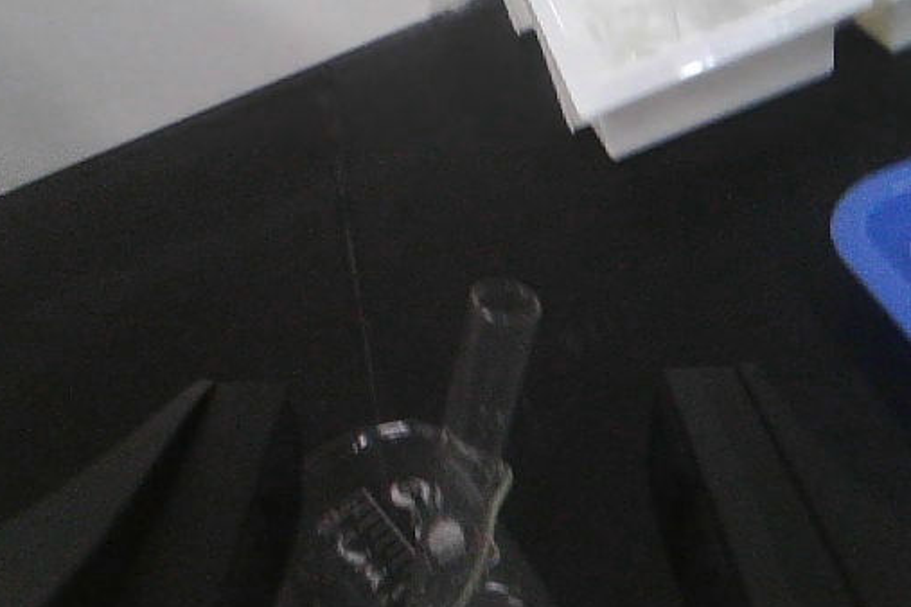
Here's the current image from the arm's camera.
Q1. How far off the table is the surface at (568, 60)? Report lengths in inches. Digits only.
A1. 3.2

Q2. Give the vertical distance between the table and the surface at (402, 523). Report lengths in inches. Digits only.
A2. 2.8

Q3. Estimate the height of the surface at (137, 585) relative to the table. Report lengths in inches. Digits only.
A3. 10.1

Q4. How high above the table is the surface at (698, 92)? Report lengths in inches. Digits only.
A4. 1.5

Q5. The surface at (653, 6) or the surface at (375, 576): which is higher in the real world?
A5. surface at (375, 576)

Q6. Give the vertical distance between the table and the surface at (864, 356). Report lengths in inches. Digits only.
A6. 0.0

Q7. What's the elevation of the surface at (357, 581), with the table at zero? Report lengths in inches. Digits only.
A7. 2.8

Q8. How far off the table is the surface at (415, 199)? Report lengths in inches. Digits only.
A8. 0.0

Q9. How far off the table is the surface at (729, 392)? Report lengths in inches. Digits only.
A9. 9.0

